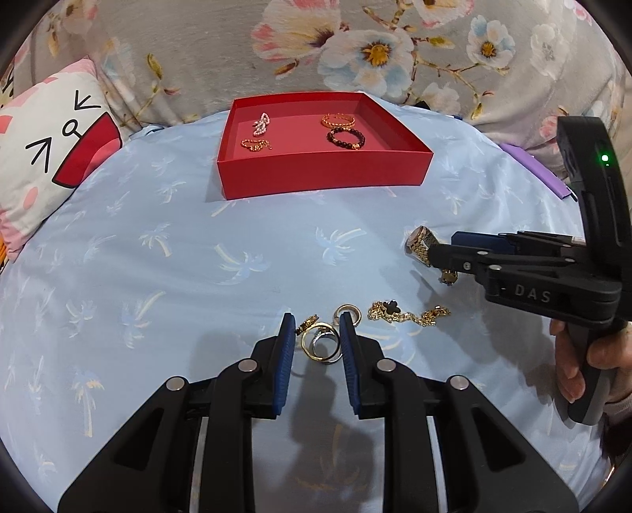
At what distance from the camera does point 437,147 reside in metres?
0.363

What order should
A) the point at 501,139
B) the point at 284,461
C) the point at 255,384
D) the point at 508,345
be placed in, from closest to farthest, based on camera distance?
the point at 255,384
the point at 284,461
the point at 508,345
the point at 501,139

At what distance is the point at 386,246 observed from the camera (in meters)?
0.204

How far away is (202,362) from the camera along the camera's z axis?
128 millimetres

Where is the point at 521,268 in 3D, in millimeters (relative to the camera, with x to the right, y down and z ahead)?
(106, 6, 92)

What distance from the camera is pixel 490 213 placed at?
0.252 metres

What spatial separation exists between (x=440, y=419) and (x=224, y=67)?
1.934 ft

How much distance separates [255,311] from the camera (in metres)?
0.157

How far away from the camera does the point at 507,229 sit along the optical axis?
236 millimetres

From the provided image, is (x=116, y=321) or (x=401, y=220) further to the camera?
(x=401, y=220)

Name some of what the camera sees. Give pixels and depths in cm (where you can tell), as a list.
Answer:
- purple strip (533, 170)
- gold bangle (338, 119)
- gold hoop (320, 347)
- cat-face pillow (51, 158)
- red tray (316, 180): 24.8 cm
- black-clover necklace (395, 310)

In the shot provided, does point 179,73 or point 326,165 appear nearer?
point 326,165

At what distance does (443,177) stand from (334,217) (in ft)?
0.654

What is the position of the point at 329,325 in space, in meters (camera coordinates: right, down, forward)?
(0.008, 0.044, 0.149)

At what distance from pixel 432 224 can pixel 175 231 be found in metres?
0.259

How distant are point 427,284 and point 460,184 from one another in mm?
213

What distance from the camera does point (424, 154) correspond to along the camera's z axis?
242mm

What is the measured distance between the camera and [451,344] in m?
0.141
